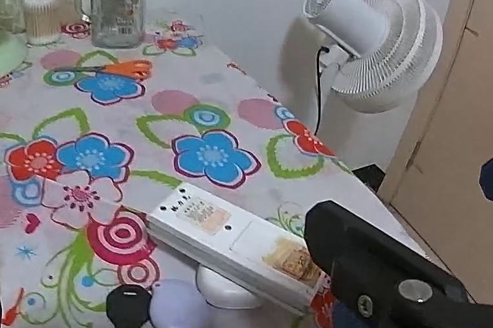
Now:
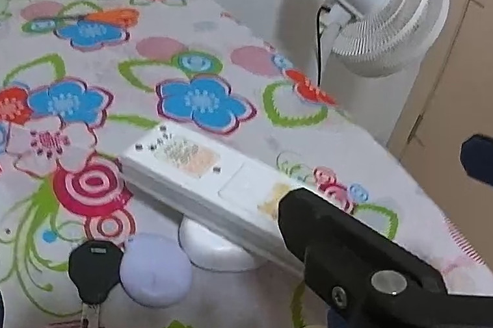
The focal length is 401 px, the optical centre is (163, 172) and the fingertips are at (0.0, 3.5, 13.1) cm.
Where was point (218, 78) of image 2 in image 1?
[226, 133]
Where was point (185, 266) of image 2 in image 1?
[203, 306]
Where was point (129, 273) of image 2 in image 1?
[156, 312]
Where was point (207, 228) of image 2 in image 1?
[220, 275]
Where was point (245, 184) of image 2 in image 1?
[251, 239]
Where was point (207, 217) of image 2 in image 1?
[219, 267]
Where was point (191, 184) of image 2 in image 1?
[207, 240]
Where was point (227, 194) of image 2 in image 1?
[236, 248]
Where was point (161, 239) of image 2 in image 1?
[182, 284]
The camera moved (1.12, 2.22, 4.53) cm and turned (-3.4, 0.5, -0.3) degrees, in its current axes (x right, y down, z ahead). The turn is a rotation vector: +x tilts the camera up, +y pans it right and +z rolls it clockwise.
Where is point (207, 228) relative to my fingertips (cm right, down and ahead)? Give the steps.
Same point in image 1: (220, 275)
Lens distortion: too large to triangulate
Depth by eye ≈ 21.1 cm
Right of the camera = (x - centre x) · depth / focal length = (207 - 163) · 21.1 / 401 = 2.3 cm
Down from the camera = (y - centre y) · depth / focal length = (228 - 172) · 21.1 / 401 = 2.9 cm
From the fingertips = (right, down, depth) - fingertips = (2.3, 2.9, 21.1) - (0.0, 3.5, 13.1) = (2.3, -0.6, 8.0) cm
Between the fingers? no
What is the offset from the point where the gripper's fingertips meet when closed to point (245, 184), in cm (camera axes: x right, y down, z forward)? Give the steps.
Same point in image 1: (251, 239)
Lens distortion: too large to triangulate
Depth by eye ≈ 20.5 cm
Right of the camera = (x - centre x) · depth / focal length = (245 - 163) · 20.5 / 401 = 4.2 cm
Down from the camera = (y - centre y) · depth / focal length = (184 - 172) · 20.5 / 401 = 0.6 cm
From the fingertips = (right, down, depth) - fingertips = (4.2, 0.6, 20.5) - (0.0, 3.5, 13.1) = (4.2, -2.9, 7.4) cm
Between the fingers? no
